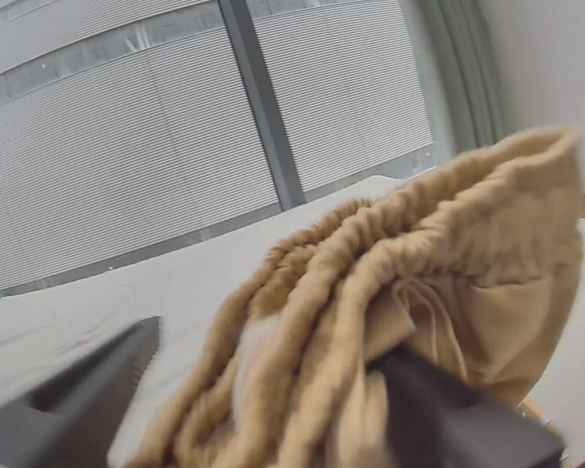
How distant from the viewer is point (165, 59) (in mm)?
936

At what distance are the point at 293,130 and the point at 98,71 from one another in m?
0.80

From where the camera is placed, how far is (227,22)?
920 mm

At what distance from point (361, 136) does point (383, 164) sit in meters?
0.15

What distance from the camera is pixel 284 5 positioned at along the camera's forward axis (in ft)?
3.02

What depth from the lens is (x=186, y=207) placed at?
1102 millimetres

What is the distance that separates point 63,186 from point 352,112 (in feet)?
3.85

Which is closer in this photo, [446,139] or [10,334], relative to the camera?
[10,334]

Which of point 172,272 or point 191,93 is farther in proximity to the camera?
point 191,93

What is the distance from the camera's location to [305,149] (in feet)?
3.61

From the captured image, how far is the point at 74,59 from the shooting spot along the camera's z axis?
0.82m

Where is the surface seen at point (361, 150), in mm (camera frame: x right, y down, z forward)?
(280, -324, 1156)

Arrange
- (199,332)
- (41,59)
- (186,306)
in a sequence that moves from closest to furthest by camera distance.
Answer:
(199,332) < (186,306) < (41,59)

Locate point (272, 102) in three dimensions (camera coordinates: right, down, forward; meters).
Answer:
(-0.066, -0.465, 0.998)

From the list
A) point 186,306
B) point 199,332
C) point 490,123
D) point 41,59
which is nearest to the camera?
point 199,332

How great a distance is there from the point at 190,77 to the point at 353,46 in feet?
2.18

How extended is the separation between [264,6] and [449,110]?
0.85 metres

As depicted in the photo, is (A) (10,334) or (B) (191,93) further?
(B) (191,93)

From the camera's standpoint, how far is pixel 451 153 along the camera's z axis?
46.32 inches

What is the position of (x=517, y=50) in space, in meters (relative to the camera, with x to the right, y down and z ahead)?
(0.992, -0.703, 0.964)

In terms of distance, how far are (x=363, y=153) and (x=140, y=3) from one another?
1081mm

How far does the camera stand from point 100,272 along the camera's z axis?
41.43 inches

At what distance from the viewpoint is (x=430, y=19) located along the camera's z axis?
38.18 inches
